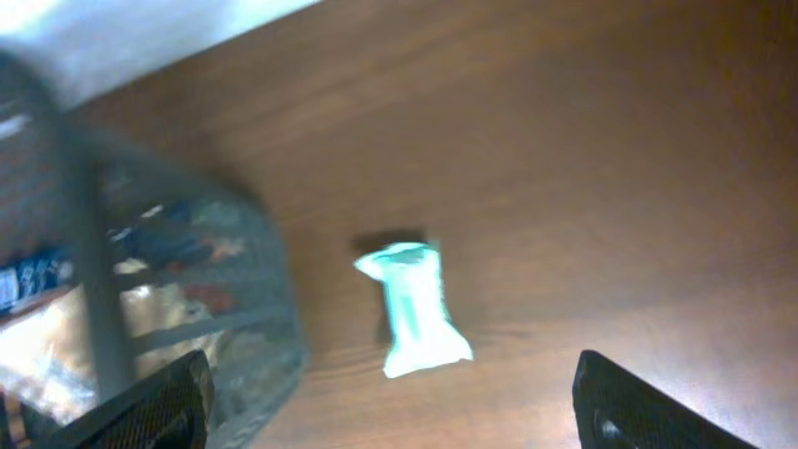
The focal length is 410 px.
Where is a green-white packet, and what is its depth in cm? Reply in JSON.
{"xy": [430, 344], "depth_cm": 38.2}
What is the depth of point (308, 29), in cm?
46.9
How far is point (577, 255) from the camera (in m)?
0.392
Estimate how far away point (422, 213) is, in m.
0.427
